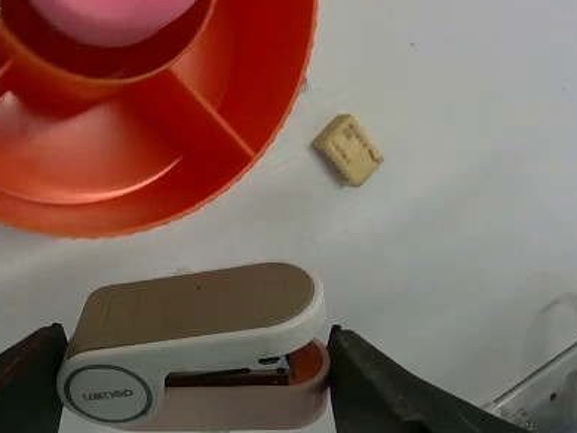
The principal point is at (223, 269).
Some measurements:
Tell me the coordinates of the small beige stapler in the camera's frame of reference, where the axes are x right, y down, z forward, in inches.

(-0.3, 0.3, 5.2)

